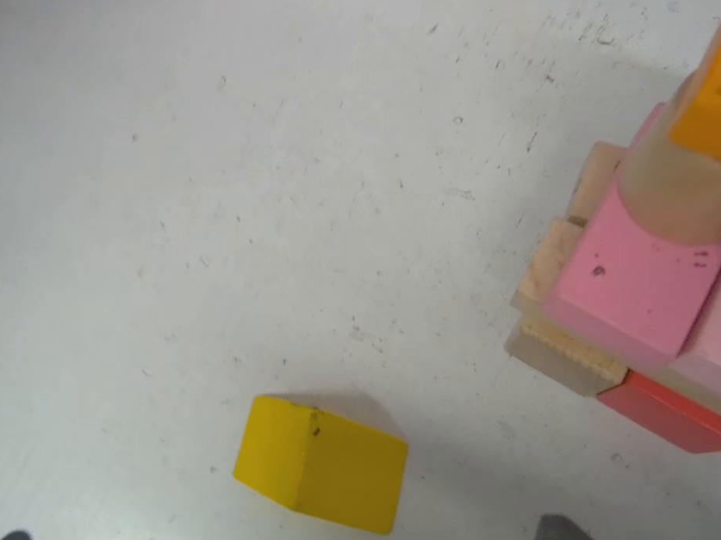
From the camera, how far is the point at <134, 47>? 25.3 cm
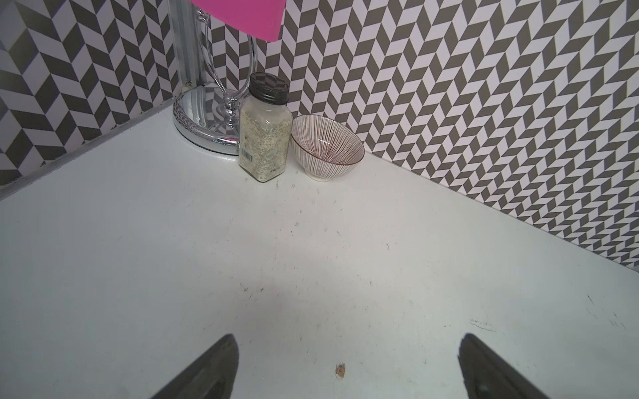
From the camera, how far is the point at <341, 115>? 45.5 cm
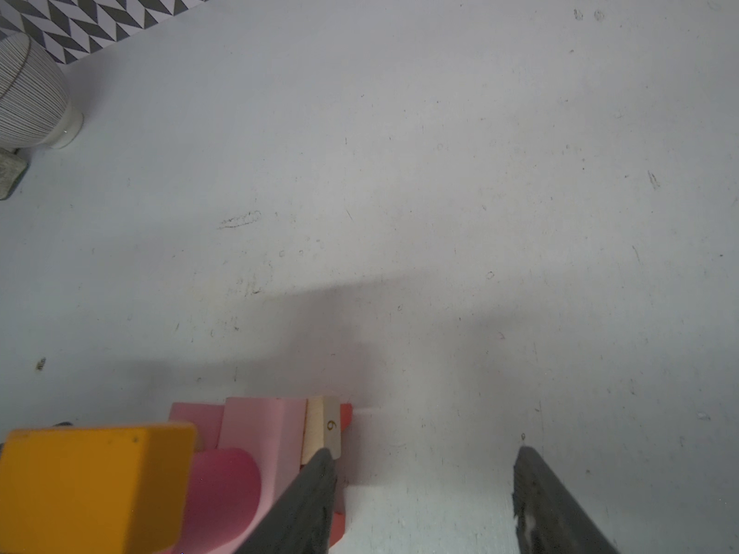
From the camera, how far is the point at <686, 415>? 10.7 cm
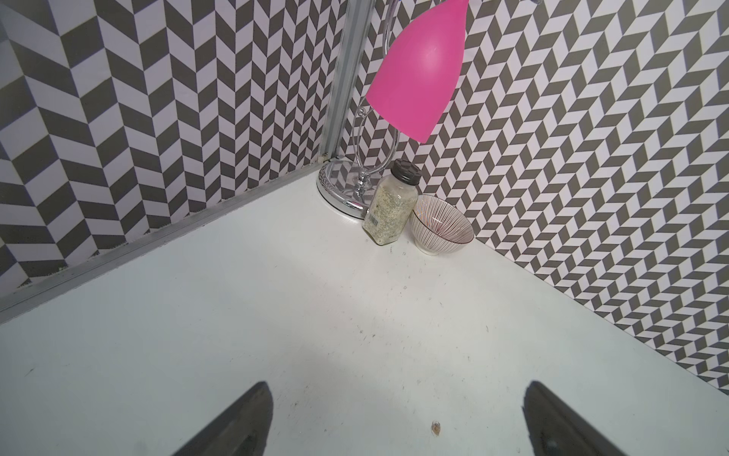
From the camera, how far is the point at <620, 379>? 41.7 cm
